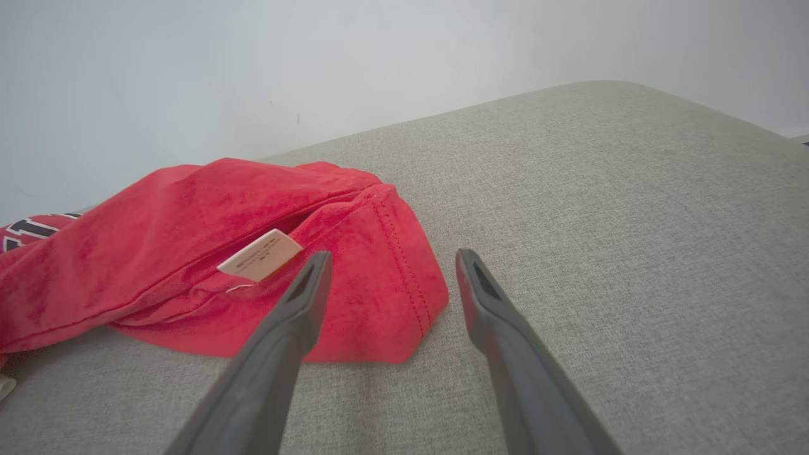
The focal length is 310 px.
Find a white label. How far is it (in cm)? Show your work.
Pixel: (259, 256)
Edges: (235, 276), (291, 237)
Span in pixels = sqrt((291 - 235)^2 + (276 - 237)^2) = 68 px
Physical span ≈ 3.2 cm
Depth = focal length * physical span / span in pixels = 310 * 3.2 / 68 = 14.6 cm
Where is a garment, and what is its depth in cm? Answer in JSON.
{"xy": [158, 239], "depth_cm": 17.0}
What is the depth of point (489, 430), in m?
0.123
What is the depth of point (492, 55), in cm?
52.7
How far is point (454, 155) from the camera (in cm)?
28.0
